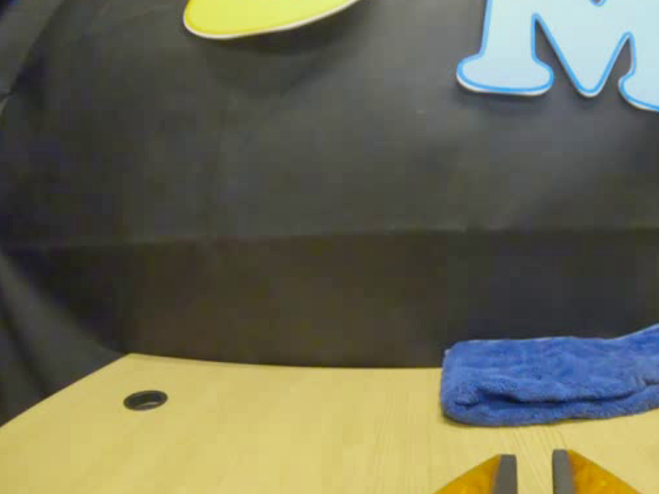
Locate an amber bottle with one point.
not in frame

